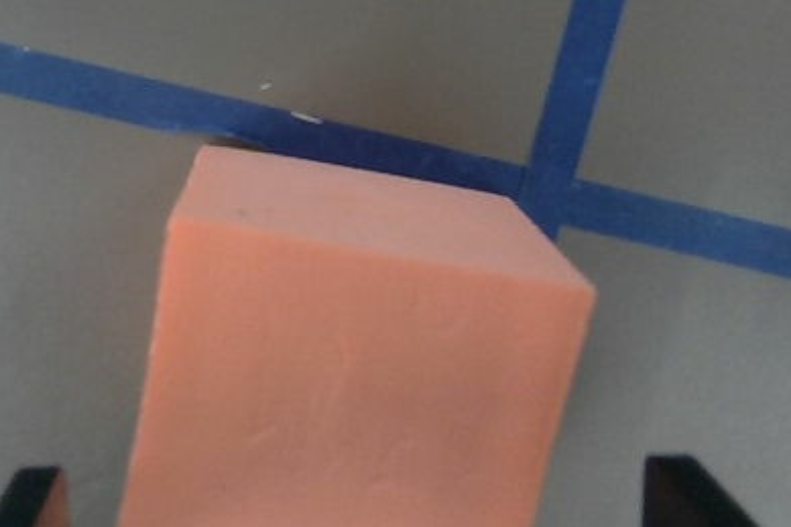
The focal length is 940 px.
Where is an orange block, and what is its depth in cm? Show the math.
Position in the image: (367, 334)
Edges: (150, 369), (552, 440)
Size in the image = sqrt((552 - 150)**2 + (440 - 369)**2) = 408 px
Physical size ~ 5.8 cm
Distance from the camera = focal length * physical size / size in the image = 940 * 5.8 / 408 = 13.4 cm
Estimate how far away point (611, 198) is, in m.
0.189
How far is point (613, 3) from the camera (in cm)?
18.3
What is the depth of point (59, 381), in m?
0.199
